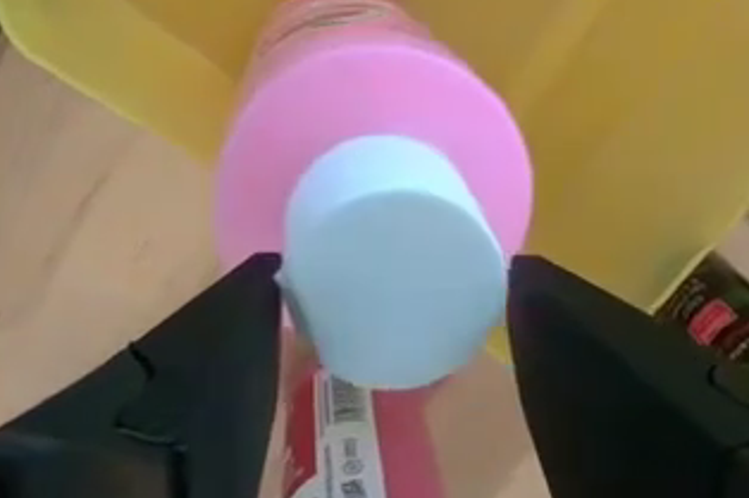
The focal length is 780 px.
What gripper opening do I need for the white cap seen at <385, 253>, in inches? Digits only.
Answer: 1
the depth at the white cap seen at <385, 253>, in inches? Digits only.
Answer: 4
